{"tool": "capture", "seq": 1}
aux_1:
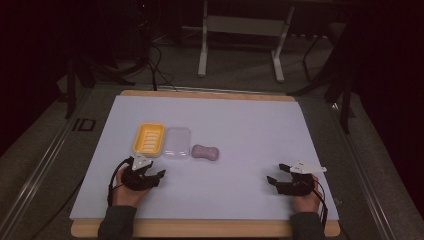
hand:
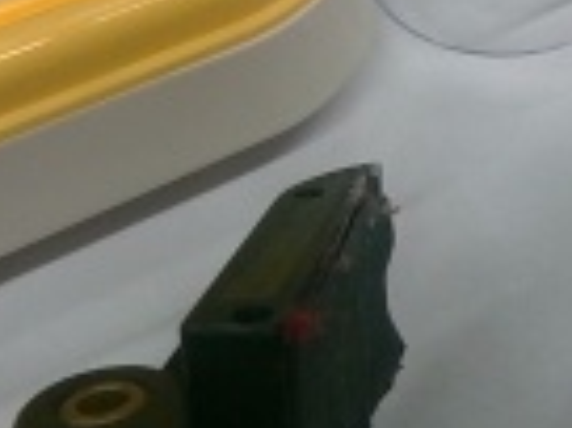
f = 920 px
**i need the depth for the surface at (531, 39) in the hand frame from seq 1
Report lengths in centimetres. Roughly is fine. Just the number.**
14

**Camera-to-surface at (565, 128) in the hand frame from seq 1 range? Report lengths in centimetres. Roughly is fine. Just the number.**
13

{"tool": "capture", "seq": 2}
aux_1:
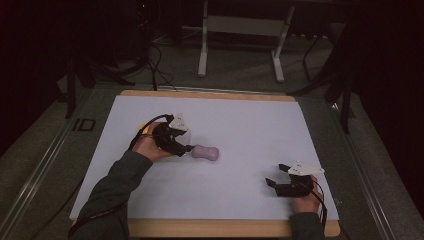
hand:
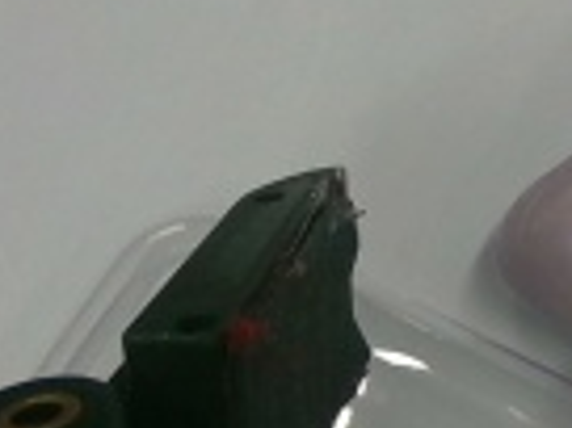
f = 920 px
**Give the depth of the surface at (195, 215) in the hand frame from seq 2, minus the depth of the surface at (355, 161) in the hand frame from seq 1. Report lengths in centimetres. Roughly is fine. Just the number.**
11

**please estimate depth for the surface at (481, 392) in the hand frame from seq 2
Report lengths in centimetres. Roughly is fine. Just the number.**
20

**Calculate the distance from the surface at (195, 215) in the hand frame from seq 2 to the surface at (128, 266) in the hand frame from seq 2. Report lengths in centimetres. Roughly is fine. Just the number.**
2

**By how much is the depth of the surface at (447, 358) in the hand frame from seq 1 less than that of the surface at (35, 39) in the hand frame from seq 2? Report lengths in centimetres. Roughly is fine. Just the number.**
17

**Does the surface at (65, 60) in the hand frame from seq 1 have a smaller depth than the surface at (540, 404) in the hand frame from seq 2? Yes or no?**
yes

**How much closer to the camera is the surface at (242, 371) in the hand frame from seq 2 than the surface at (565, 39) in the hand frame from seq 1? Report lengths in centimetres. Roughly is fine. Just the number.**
6

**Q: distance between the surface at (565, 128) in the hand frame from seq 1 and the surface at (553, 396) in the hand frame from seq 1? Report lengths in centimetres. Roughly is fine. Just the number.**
4

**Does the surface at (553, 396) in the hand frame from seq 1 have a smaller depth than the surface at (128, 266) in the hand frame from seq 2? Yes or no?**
yes

